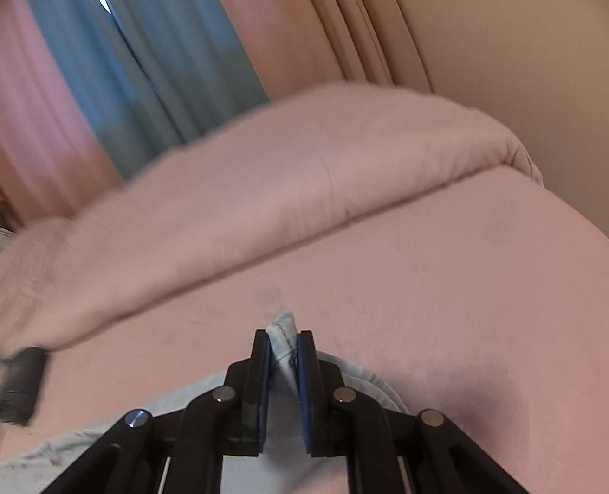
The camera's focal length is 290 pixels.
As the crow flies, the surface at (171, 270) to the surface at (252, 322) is 0.194 meters.
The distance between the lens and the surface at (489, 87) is 0.697 meters.
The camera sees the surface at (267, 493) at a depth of 0.187 meters.
